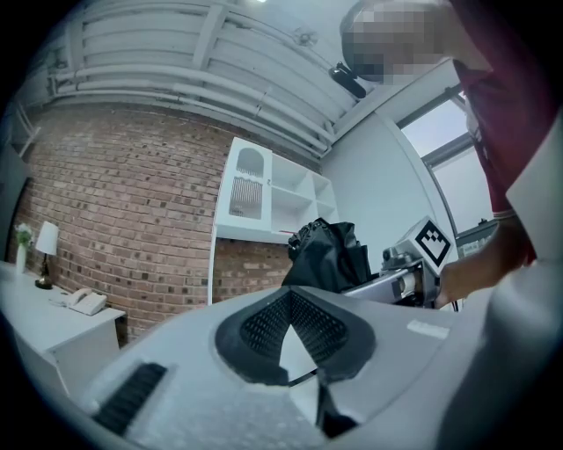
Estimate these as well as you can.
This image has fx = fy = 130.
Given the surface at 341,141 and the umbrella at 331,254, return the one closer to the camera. The umbrella at 331,254 is in front.
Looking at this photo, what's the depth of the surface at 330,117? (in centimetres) Roughly 157.3 centimetres.
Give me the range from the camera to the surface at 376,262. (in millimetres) About 1109 millimetres.
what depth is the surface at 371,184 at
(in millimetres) Maybe 1273 millimetres.
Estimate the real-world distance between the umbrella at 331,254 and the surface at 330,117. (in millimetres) Estimated: 2210 millimetres.
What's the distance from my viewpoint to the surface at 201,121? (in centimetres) The camera is 107.0 centimetres from the surface at 201,121.
